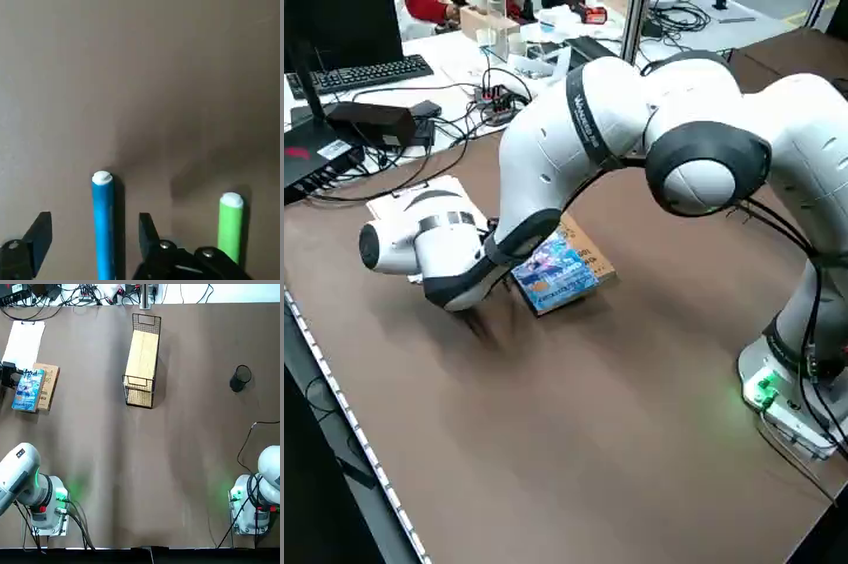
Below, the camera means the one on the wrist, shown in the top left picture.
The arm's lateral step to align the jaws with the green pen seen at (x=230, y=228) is 4 inches right.
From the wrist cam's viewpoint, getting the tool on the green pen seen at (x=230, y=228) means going down.
